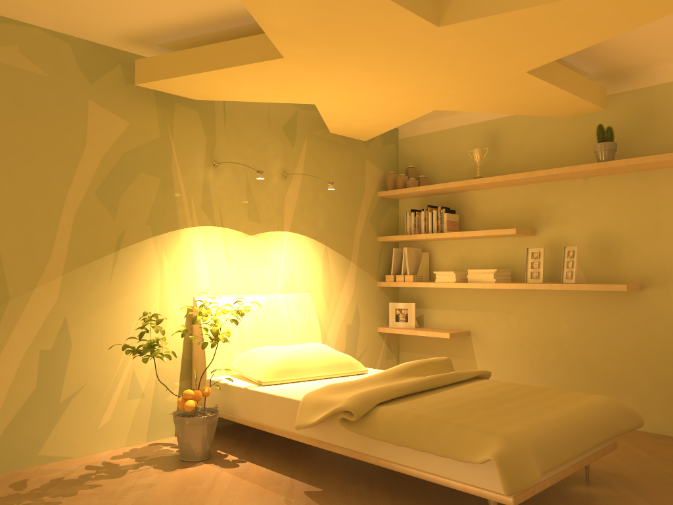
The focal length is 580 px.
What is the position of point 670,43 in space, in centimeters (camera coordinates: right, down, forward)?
(197, -123, 343)

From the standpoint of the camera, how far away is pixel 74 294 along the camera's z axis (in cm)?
331

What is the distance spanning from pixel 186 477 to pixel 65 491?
1.85 feet

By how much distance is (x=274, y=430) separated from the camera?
124 inches

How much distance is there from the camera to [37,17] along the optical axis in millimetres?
3104

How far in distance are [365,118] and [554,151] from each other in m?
1.45

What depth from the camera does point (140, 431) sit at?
3.57 meters

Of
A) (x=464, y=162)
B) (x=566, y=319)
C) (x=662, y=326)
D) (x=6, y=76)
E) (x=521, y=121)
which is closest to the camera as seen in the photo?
(x=6, y=76)

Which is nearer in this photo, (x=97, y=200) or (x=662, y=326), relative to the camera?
(x=97, y=200)

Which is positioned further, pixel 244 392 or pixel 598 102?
pixel 598 102

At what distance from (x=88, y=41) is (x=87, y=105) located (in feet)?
1.25

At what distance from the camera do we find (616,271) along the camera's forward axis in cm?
402

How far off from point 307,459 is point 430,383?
33.2 inches

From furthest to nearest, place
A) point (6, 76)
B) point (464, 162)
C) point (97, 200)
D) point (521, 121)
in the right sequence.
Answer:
point (464, 162) → point (521, 121) → point (97, 200) → point (6, 76)

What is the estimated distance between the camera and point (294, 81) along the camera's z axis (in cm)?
337

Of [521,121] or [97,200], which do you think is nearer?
[97,200]

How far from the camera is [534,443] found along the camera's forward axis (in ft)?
7.30

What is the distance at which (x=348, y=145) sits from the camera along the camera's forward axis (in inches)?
194

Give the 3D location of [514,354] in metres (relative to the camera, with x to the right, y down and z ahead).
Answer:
(1.39, 0.80, 4.54)

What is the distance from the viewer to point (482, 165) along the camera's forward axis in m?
4.79

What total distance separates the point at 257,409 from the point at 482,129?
2939 mm

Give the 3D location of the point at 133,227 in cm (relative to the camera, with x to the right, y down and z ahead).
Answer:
(-125, -15, 357)

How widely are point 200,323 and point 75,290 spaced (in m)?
0.78
